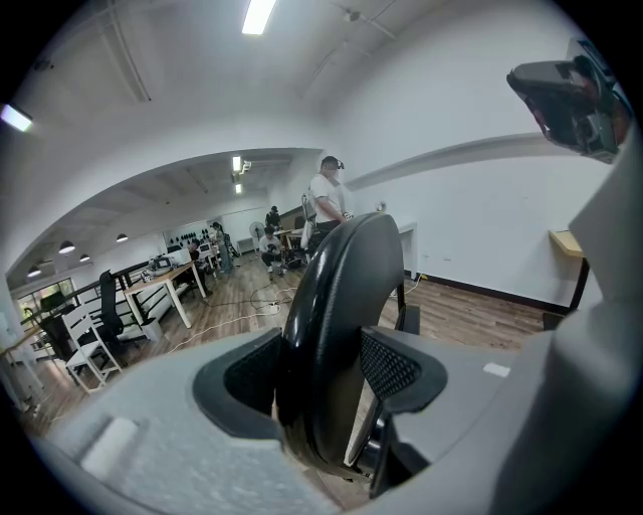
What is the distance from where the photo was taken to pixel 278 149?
2.099 meters

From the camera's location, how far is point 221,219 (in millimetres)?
4833

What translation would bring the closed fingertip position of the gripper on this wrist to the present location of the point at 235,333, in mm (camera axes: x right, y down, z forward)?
(-972, 846, 1359)

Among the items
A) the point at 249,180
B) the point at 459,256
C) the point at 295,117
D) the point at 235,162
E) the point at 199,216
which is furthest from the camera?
the point at 249,180

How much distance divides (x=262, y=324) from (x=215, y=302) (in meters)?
1.419

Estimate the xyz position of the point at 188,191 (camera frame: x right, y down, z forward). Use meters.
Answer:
(-4.728, -2.239, 4.154)

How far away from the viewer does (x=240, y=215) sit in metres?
5.142

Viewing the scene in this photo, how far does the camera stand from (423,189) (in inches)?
59.75

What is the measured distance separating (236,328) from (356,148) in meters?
2.949

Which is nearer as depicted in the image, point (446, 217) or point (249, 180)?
point (446, 217)

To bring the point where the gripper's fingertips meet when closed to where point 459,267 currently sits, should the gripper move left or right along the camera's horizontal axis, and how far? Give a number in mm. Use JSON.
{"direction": "right", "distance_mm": 1574}

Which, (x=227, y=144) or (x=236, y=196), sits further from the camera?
(x=236, y=196)

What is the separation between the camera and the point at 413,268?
6.121 ft

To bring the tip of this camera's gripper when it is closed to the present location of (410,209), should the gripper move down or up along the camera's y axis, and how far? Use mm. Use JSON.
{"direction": "up", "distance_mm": 628}

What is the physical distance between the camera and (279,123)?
6.444 ft

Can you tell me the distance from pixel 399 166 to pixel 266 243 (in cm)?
309.0

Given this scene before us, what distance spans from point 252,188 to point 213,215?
69.28 inches

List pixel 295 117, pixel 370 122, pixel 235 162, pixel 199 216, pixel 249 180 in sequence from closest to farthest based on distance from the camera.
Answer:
pixel 370 122
pixel 295 117
pixel 235 162
pixel 199 216
pixel 249 180

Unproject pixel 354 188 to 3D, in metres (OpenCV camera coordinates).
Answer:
(0.582, -1.147, 2.487)

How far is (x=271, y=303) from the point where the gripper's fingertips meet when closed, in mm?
2167

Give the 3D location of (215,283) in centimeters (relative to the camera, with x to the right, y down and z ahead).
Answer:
(-274.2, 75.6, 344.8)

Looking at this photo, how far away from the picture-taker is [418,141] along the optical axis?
1.248 meters

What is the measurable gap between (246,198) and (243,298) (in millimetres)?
4239

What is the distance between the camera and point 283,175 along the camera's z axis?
16.029ft

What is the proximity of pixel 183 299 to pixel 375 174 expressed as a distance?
4470 millimetres

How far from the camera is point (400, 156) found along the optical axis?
149.7cm

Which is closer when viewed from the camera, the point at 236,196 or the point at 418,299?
the point at 418,299
